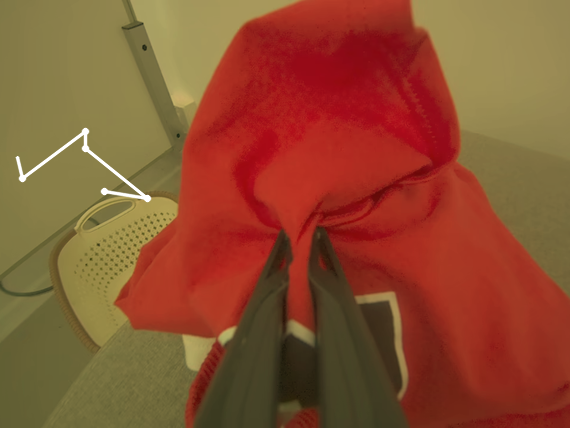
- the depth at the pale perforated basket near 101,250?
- 58.9 centimetres
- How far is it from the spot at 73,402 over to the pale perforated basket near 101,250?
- 48.8 centimetres
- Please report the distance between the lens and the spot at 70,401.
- 16.9 centimetres
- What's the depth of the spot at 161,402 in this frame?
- 15.7 centimetres
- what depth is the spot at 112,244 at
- 59.8 centimetres
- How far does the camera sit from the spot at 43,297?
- 64.1 centimetres
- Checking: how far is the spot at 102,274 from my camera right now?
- 57.6 centimetres
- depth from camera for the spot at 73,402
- 16.8 centimetres
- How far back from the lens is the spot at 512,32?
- 35.3 centimetres
